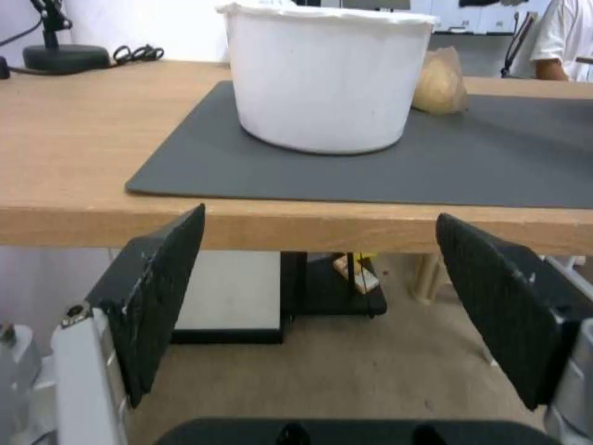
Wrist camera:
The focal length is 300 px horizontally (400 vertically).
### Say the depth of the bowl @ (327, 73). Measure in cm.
It's roughly 26 cm from the lens.

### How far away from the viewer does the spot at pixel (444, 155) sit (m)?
0.32 m from the camera.

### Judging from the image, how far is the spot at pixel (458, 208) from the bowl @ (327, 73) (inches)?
~5 in

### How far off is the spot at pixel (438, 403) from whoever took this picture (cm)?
101 cm or so.

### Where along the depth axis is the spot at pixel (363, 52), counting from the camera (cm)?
Estimated at 25 cm.

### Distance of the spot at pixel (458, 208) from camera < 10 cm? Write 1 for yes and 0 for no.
0

